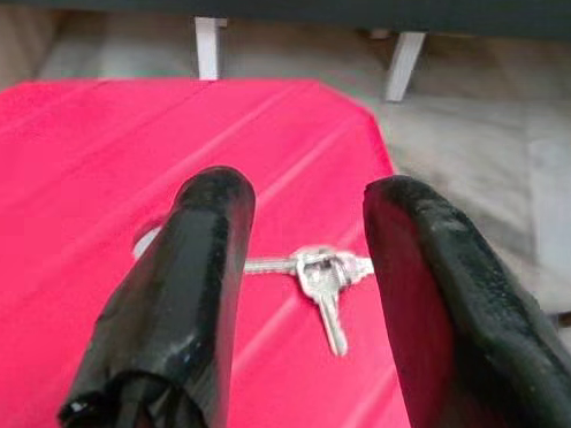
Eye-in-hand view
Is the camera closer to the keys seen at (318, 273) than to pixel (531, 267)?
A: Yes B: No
A
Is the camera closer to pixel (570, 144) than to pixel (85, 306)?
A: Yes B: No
B
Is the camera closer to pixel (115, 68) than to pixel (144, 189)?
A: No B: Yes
A
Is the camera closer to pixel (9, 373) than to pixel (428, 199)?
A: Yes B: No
B
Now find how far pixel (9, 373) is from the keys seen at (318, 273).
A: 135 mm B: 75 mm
A
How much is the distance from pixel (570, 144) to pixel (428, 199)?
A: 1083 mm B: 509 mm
A
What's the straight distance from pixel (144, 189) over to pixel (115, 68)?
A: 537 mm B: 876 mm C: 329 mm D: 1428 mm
B
